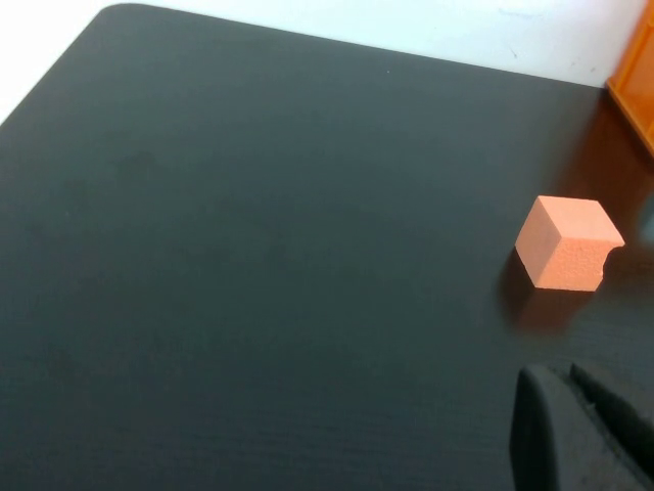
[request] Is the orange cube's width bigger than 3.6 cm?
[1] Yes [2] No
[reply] [1] Yes
